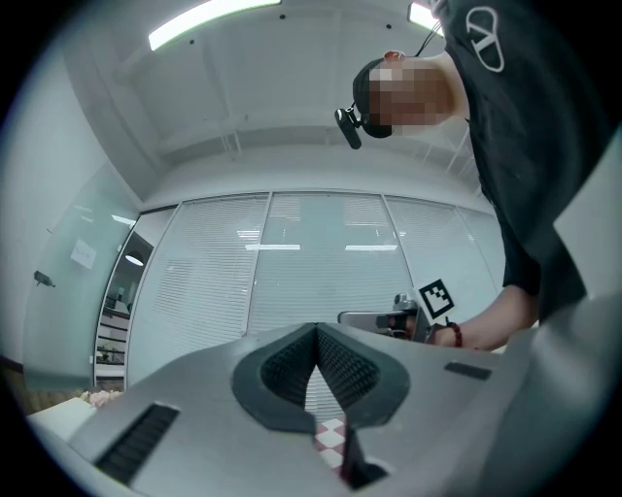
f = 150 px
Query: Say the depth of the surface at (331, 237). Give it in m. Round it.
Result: It's roughly 1.06 m from the lens.
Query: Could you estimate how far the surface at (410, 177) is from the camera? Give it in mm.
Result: Somewhere near 1478 mm.
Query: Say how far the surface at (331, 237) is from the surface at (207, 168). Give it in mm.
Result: I get 1890 mm.
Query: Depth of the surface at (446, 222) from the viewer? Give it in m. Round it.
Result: About 1.18 m.
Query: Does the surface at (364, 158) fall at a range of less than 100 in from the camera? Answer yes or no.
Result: Yes.
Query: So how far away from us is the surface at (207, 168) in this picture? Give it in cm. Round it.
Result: Depth: 156 cm.
